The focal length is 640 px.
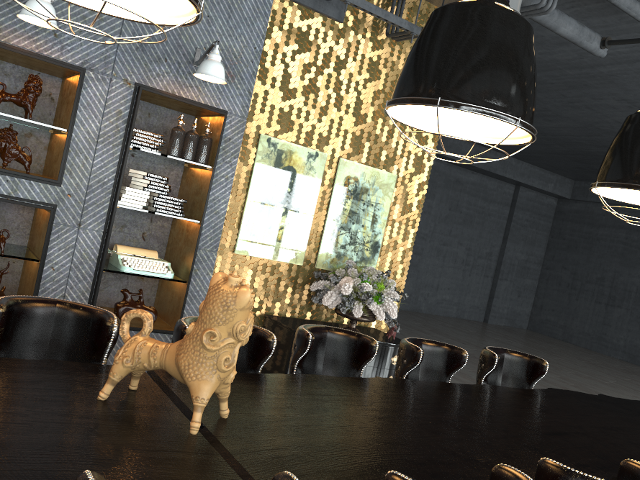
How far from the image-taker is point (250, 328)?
83.2 inches

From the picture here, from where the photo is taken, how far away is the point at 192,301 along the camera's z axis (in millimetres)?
5214

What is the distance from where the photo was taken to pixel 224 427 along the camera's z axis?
2.14m

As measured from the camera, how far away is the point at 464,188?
16.3 meters

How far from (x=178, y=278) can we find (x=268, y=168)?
1284mm

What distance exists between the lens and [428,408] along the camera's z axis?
9.84 ft

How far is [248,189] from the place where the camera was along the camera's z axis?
18.5ft

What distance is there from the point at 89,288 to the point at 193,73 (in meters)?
1.82

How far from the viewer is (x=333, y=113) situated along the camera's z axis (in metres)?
5.97

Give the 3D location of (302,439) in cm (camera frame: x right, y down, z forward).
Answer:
(-6, 69, 219)

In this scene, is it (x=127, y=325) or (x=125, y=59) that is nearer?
(x=127, y=325)

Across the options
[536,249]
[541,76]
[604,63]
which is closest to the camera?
[604,63]

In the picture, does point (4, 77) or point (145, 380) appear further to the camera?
point (4, 77)

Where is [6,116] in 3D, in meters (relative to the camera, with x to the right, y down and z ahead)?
(-2.08, -0.82, 4.29)

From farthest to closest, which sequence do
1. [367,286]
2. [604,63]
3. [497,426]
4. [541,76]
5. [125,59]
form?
1. [541,76]
2. [604,63]
3. [367,286]
4. [125,59]
5. [497,426]

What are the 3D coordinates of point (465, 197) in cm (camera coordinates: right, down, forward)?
(373, -109, 1633)

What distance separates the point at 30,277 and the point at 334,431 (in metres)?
3.23

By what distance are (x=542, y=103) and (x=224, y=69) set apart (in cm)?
682

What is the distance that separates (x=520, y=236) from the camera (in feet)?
57.0

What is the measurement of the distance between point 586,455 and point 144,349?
196cm

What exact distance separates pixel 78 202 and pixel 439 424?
10.3 ft

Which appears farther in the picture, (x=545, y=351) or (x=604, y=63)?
(x=545, y=351)

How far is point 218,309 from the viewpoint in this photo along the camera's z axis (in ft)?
6.71
